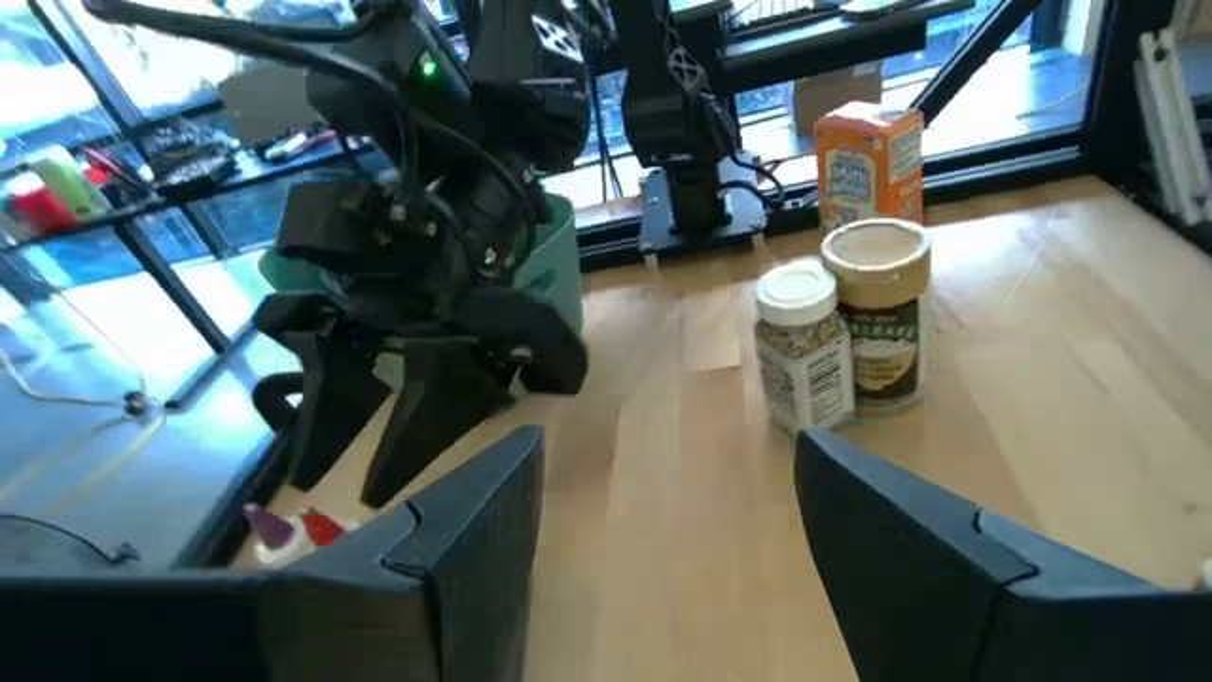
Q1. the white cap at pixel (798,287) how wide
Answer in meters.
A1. 0.043 m

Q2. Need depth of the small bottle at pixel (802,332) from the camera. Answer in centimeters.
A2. 34.2 cm

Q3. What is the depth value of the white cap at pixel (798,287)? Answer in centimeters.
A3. 34.4 cm

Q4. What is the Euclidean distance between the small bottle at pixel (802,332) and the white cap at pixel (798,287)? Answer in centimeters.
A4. 2.6 cm

